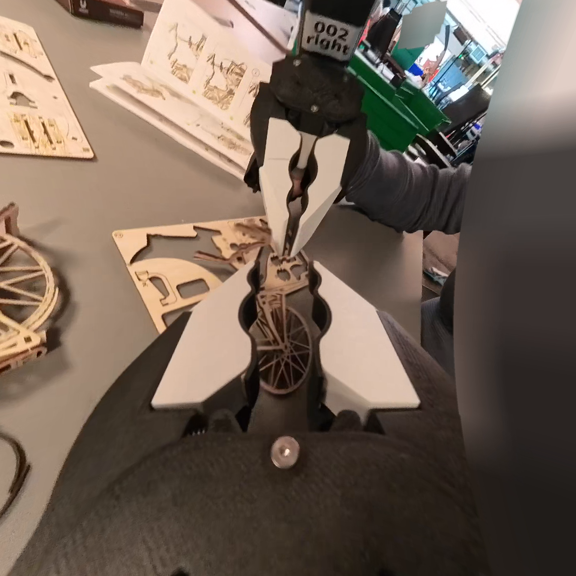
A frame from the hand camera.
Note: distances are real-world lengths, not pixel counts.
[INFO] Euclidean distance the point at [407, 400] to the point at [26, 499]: 156 millimeters
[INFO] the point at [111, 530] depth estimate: 40 millimeters
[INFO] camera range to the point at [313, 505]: 43 millimeters
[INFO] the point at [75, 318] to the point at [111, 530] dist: 137 millimeters
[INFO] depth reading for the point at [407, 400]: 64 millimeters
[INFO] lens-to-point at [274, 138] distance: 174 millimeters
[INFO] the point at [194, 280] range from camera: 186 millimeters
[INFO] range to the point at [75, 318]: 138 millimeters
